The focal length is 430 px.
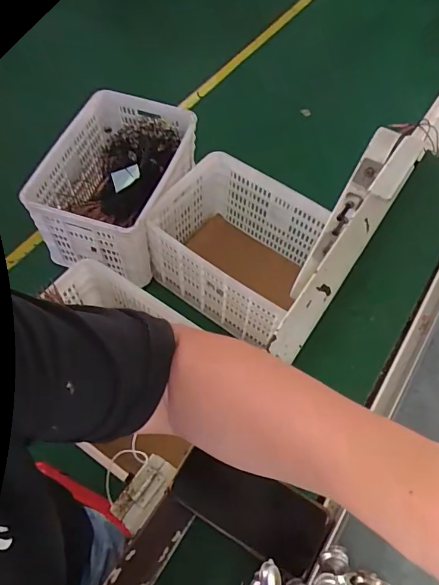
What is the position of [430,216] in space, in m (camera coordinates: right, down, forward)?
(0.335, -0.121, 0.688)

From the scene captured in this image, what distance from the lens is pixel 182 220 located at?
4.177 ft

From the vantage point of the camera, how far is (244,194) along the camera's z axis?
1.26 m

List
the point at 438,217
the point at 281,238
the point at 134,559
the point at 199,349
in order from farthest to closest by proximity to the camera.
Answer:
1. the point at 281,238
2. the point at 438,217
3. the point at 134,559
4. the point at 199,349

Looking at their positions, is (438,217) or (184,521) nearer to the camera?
(184,521)

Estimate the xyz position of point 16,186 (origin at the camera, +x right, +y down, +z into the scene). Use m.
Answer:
(-0.506, -0.264, 1.082)

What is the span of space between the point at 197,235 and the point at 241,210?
176mm

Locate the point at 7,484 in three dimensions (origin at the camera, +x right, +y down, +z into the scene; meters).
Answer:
(-0.146, 0.133, 0.300)

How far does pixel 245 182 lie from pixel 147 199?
279mm

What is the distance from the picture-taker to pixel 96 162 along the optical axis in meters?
1.32

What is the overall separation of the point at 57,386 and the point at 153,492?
376 millimetres

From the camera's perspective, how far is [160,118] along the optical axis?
46.99 inches

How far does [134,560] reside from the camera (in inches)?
17.20

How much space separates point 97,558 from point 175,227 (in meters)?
0.89

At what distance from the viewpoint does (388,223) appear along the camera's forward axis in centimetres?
66.2

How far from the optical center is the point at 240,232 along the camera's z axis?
139.1 cm

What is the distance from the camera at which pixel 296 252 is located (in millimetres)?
1353

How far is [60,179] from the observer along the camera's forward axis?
3.951 feet

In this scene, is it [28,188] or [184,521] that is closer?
[184,521]

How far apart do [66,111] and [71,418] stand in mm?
994

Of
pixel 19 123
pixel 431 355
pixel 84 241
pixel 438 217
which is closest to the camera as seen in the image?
pixel 431 355

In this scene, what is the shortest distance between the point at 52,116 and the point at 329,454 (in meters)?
1.10

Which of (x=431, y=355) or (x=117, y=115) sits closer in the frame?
(x=431, y=355)
